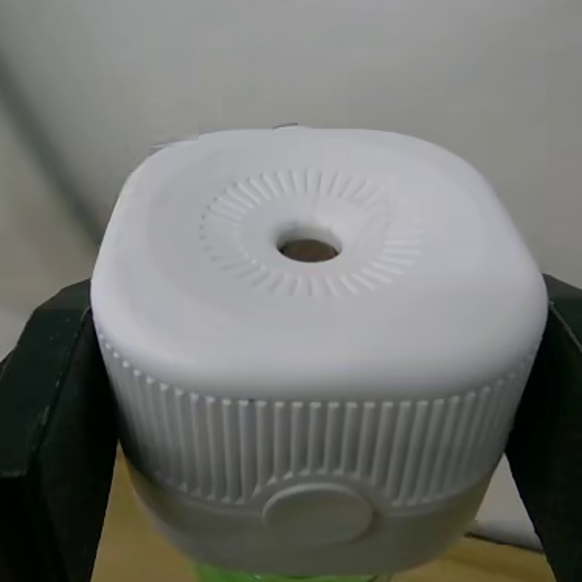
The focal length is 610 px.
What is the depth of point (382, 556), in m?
0.075
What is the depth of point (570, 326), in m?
0.070
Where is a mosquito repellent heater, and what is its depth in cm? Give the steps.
Pixel: (318, 298)
Opposite edges: (103, 351), (534, 351)
Span in pixels = 534 − 103 = 431 px
Real span ≈ 4.8 cm
Depth = focal length × real span / span in pixels = 610 × 4.8 / 431 = 6.8 cm
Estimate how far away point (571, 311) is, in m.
0.073
